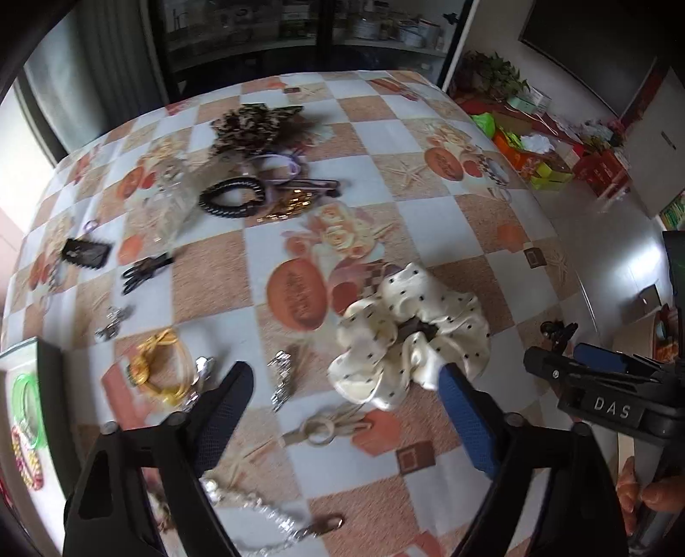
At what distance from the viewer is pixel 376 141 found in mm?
248

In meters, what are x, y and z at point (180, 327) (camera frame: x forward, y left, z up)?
(0.158, 0.115, -0.024)

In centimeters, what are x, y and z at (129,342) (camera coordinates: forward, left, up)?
(14.7, 16.3, -3.7)

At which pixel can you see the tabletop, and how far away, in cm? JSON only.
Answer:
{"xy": [428, 214], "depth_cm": 21.4}

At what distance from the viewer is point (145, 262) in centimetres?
16.7

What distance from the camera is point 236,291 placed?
172 millimetres

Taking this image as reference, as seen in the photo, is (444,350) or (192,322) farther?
(192,322)

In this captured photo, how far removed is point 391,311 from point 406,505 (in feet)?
0.43

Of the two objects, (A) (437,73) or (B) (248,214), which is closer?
(B) (248,214)

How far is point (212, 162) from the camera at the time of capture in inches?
7.31

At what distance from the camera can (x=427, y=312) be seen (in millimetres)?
135

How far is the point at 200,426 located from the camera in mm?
65

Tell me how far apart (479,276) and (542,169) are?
4.647 ft

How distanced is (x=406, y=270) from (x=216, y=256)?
137 millimetres

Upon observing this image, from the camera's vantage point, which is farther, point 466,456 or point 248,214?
point 248,214

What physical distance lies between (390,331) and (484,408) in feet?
0.21

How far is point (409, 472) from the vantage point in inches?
5.42

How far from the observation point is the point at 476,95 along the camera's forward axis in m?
0.89
